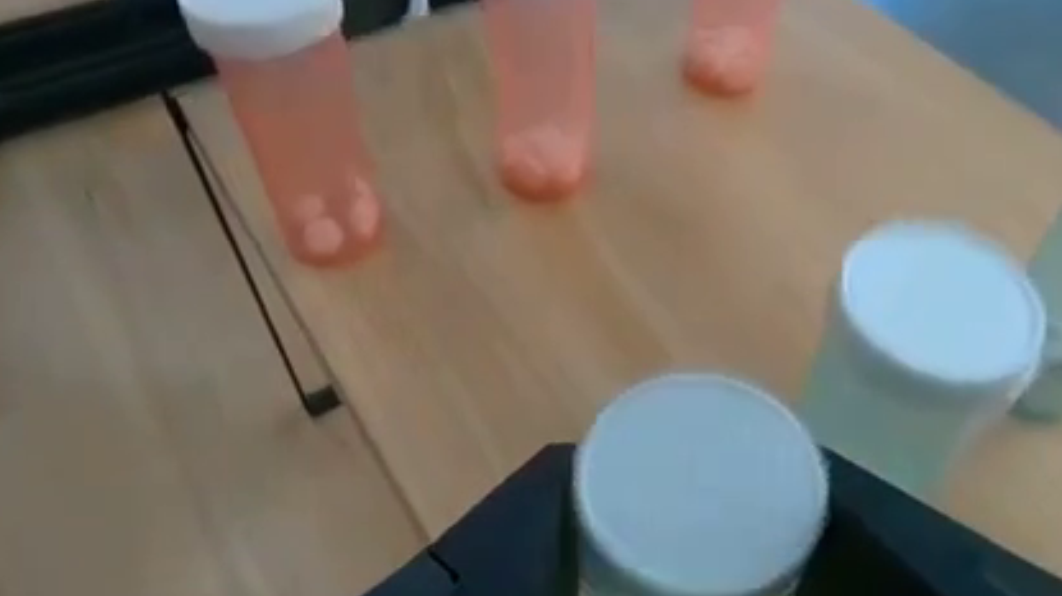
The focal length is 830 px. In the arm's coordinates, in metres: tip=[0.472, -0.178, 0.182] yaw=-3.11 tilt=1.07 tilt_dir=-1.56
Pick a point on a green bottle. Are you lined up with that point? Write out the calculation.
Green bottle: at (694, 533)
Where the gripper would land if lowered straight down: (693, 475)
Gap right in the picture ≈ -0.003 m
Gap up in the picture ≈ -0.017 m
Picture right, in the arm's axes = (cos(yaw), sin(yaw)) = (cos(-3.11), sin(-3.11)) = (-1.000, -0.032)
Picture up, in the arm's axes = (-sin(yaw), cos(yaw)) = (0.032, -1.000)
Move = gap right * picture right + gap up * picture up = -0.003 * (-1.000, -0.032) + (-0.017) * (0.032, -1.000) = (0.002, 0.017) m
New position = tip + move = (0.472, -0.178) + (0.002, 0.017) = (0.474, -0.161) m
Distance to move = sqrt(0.002^2 + 0.017^2) = 0.017 m
Lined up (within 0.02 m)? 0.017 < 0.02, so yes
